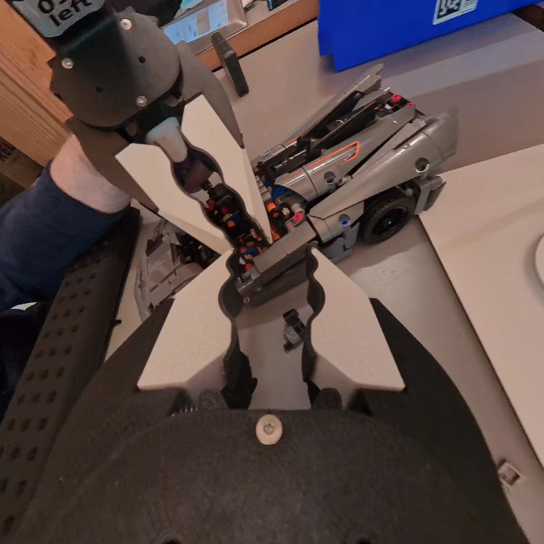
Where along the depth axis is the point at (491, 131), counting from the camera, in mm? 204
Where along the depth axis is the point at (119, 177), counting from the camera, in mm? 141
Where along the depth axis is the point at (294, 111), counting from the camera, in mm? 324
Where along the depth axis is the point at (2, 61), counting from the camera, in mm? 394
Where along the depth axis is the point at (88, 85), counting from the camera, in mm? 133
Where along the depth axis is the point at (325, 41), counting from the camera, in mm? 295
